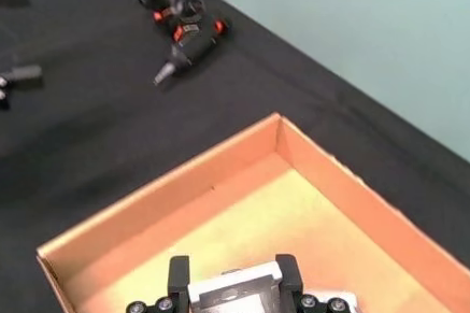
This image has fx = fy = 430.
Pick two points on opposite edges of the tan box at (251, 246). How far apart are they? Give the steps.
True span ≈ 24.3 cm
Endpoints: (43, 245), (441, 248)
Span in pixels = √((441 - 43)² + (248 - 245)²) = 398 px
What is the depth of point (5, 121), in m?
0.385
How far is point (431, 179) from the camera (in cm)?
33.5
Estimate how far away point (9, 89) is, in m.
0.289
